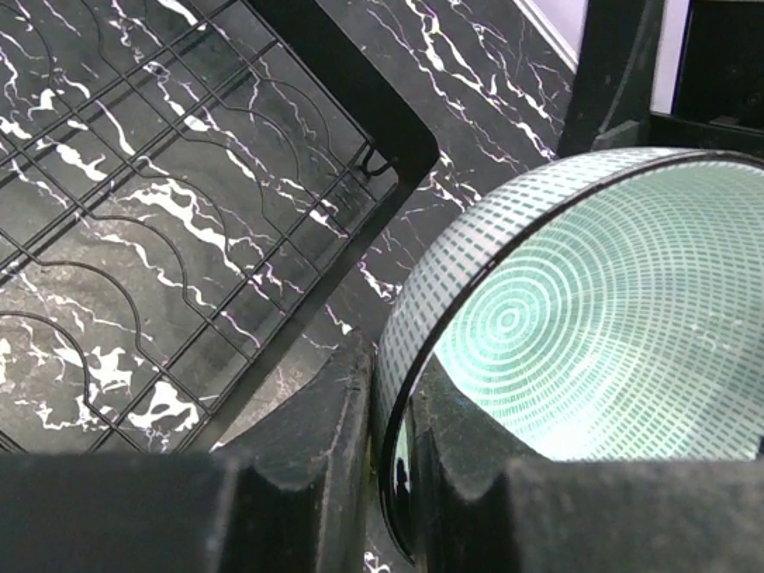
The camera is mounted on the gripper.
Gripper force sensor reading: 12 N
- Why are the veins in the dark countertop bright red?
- The veins in the dark countertop are not red; they are white.
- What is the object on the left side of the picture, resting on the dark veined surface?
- It is a black wire rack.
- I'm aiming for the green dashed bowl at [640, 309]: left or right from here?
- Right.
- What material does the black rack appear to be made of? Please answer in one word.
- Metal
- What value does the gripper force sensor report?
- The gripper force sensor reports 12 N.
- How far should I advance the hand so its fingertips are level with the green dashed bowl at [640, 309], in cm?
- Around 0.6 cm.
